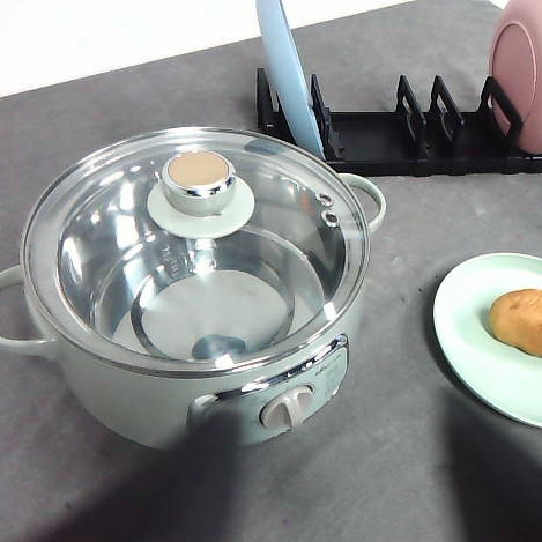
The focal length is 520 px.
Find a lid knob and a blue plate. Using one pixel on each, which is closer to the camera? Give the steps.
Lid knob: at (199, 178), depth ≈ 34.3 cm
Blue plate: at (283, 62), depth ≈ 51.4 cm
Depths: 34.3 < 51.4
Closer: lid knob
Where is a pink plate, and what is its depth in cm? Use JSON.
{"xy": [533, 52], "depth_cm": 60.8}
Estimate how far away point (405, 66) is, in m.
0.866
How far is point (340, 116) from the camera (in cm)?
71.9
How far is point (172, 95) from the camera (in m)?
0.726
